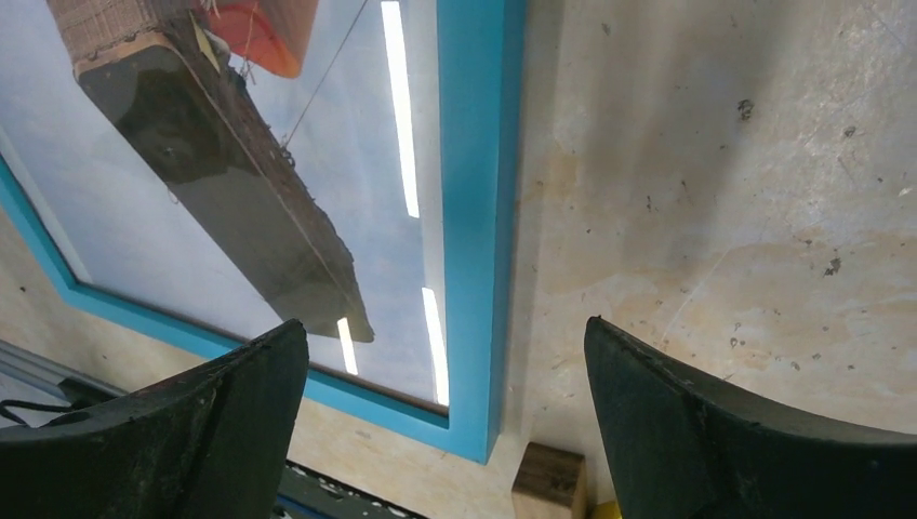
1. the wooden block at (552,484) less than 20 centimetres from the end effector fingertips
yes
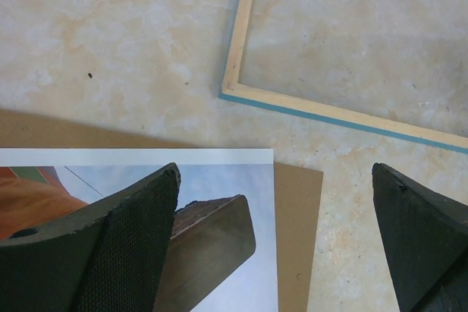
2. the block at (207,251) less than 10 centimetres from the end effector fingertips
no
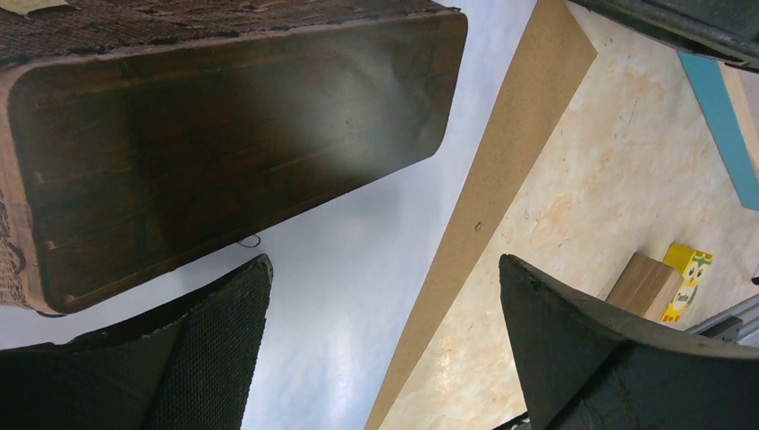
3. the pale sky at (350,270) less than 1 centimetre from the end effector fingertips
no
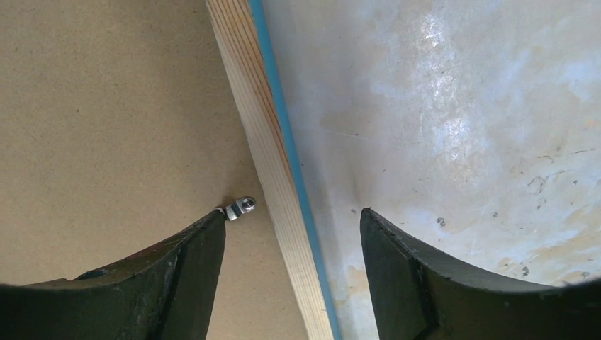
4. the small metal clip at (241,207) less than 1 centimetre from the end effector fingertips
no
